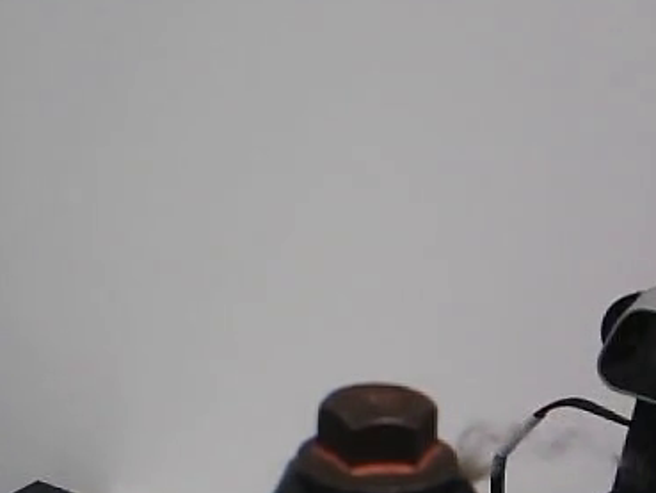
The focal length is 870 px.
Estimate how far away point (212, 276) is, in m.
0.717
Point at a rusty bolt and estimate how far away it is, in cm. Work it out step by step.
Position in the image: (370, 424)
Opposite edges: (319, 426), (436, 426)
Span in the image = 436 − 319 = 117 px
Physical span ≈ 1.3 cm
Distance from the camera = focal length × physical span / span in the image = 870 × 1.3 / 117 = 9.7 cm
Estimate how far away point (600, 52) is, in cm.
57.1
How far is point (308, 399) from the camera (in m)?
0.716
